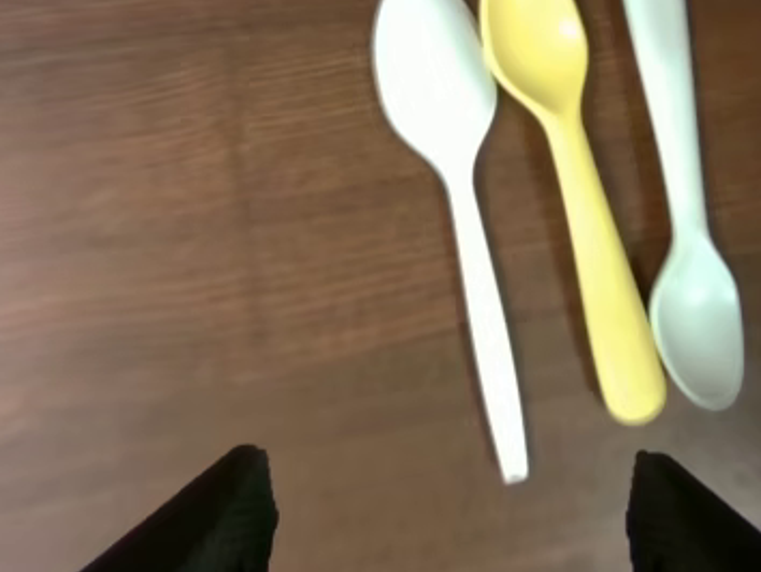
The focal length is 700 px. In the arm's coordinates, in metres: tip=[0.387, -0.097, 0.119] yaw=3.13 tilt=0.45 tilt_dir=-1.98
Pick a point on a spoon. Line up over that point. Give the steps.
Spoon: pixel (529, 16)
Spot straight below the gripper: (374, 329)
Error right in the image ~ 0.046 m
Error up in the image ~ 0.099 m
Image right, in the arm's axes = (cos(yaw), sin(yaw)) = (cos(3.13), sin(3.13)) = (-1.000, 0.012)
Image up, in the arm's axes = (-sin(yaw), cos(yaw)) = (-0.012, -1.000)
Move = error right * image right + error up * image up = 0.046 * (-1.000, 0.012) + 0.099 * (-0.012, -1.000) = (-0.047, -0.098) m
Target = tip + move = (0.387, -0.097) + (-0.047, -0.098) = (0.340, -0.195) m
Length of the move = sqrt((-0.047)**2 + (-0.098)**2) = 0.109 m
Lined up before moving (within 0.02 m)? 0.109 >= 0.02, so no
